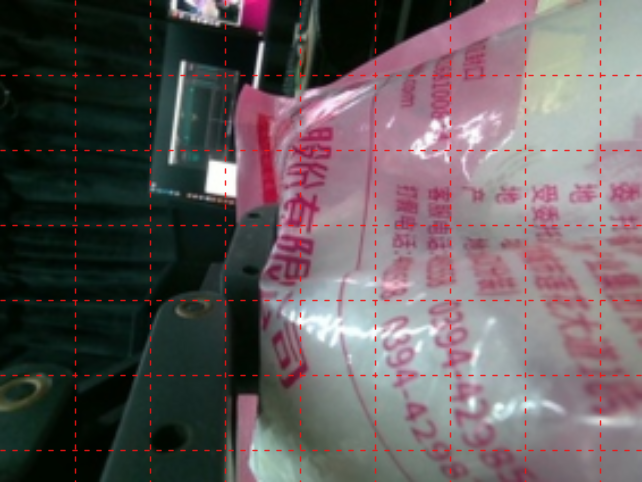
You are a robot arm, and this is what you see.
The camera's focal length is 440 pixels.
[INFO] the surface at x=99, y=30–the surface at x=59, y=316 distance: 1.47 meters
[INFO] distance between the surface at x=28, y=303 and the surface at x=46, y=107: 1.04 meters
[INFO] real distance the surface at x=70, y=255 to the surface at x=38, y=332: 0.48 meters
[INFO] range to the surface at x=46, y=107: 2.06 meters
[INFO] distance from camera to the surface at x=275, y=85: 1.86 meters
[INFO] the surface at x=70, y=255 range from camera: 2.23 meters
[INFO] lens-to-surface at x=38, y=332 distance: 2.31 meters
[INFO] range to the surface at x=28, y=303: 2.27 meters
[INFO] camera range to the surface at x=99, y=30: 1.99 meters
